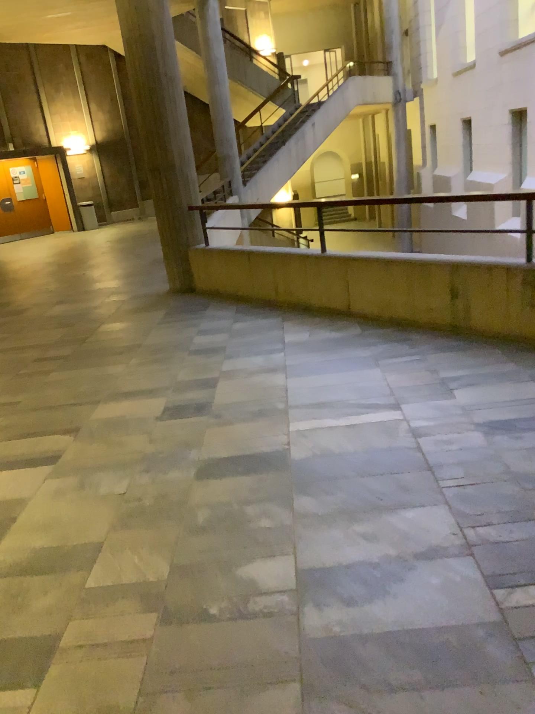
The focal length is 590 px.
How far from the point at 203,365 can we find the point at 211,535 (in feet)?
6.55

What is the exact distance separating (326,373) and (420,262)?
4.09ft

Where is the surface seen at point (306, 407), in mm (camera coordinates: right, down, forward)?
(224, 323, 3287)

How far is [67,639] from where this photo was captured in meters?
1.87

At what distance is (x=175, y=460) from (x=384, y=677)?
1576mm

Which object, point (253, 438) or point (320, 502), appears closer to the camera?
point (320, 502)

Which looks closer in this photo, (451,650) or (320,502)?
(451,650)

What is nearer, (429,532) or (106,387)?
(429,532)

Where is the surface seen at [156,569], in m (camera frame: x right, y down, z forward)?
(-0.40, 0.80, 2.14)

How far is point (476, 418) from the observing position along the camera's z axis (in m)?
2.90

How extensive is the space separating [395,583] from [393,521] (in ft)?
1.08

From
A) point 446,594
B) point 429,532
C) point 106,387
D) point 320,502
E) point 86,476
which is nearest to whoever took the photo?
point 446,594

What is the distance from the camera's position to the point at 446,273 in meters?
4.15

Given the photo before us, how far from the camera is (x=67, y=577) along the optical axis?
85.4 inches

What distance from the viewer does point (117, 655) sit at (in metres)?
1.77

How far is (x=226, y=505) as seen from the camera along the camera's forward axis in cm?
248

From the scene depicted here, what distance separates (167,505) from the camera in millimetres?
2541

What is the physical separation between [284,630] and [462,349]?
2.59 m

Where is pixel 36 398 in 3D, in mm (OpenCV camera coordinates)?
(-1558, 336, 4000)

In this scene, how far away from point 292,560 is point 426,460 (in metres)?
0.84

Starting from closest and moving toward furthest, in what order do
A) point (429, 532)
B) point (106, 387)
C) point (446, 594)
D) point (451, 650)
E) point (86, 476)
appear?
point (451, 650), point (446, 594), point (429, 532), point (86, 476), point (106, 387)

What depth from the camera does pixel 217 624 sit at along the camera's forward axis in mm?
1837

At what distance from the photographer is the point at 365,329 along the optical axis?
462cm
